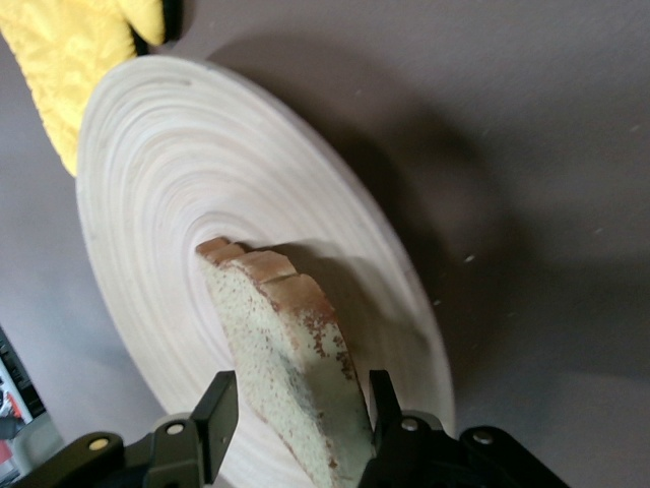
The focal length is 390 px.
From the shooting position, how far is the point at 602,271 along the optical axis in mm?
137

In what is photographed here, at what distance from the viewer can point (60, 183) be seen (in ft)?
1.430

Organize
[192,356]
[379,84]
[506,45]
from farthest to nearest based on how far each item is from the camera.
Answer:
[192,356]
[379,84]
[506,45]

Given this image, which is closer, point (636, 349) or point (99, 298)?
point (636, 349)

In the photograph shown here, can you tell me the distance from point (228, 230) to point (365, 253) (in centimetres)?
11.3

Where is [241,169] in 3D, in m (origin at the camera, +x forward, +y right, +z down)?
(0.203, -0.044, -0.039)

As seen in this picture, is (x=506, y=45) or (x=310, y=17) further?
(x=310, y=17)

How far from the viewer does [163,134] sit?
0.221 metres

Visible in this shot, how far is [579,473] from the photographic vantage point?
0.555ft

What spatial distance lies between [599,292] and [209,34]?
22.3 centimetres

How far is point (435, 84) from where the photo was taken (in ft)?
0.493

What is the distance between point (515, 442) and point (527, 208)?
0.082 metres

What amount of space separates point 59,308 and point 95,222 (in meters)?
0.459

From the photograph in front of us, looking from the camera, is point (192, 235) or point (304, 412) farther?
point (192, 235)

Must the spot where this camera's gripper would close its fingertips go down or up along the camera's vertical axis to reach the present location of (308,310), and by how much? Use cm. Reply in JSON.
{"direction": "up", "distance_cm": 3.5}

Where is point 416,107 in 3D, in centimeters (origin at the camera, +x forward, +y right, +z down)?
(15.8, 3.6, -5.6)

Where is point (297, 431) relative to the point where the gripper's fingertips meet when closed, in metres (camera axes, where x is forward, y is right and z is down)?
(0.017, -0.003, 0.026)

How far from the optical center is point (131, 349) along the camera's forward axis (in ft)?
1.101

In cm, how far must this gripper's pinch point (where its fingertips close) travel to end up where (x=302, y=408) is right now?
0.9

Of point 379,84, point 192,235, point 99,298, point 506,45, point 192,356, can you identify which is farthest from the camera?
point 99,298

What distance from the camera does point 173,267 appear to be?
0.294 metres

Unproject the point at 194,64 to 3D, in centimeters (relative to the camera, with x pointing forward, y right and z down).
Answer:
(16.3, -5.5, -7.5)

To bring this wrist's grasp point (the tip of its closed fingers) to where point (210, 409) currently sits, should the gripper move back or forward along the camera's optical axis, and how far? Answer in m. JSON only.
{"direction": "back", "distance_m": 0.036}

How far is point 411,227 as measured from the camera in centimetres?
17.8

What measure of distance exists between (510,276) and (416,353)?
49 mm

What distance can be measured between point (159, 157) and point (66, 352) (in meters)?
0.681

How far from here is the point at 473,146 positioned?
14.9 cm
